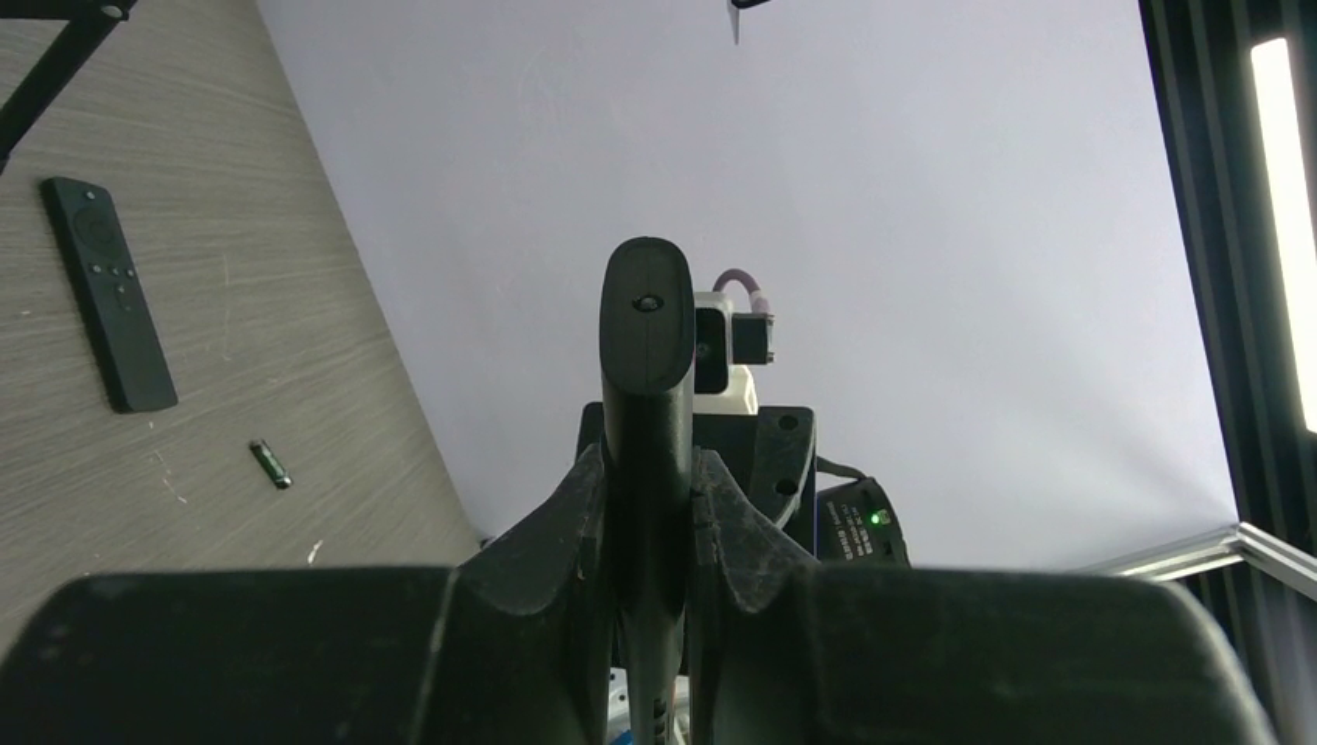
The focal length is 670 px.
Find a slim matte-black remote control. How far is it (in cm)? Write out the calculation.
Position in the image: (79, 205)
Edge pixels: (72, 181), (147, 409)
Size in the image = √((147 - 72)² + (409 - 181)²) = 240 px
True size ≈ 15.0 cm
Distance from the camera = focal length · true size / size in the image = 670 · 15.0 / 240 = 41.9 cm
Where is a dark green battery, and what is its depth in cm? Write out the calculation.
Position in the image: (272, 466)
Edge pixels: (253, 441), (288, 488)
Size in the image = √((288 - 253)² + (488 - 441)²) = 59 px
True size ≈ 4.5 cm
Distance from the camera = focal length · true size / size in the image = 670 · 4.5 / 59 = 51.1 cm
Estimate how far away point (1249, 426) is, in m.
2.273
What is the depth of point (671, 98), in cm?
76.1
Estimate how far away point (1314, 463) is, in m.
2.137
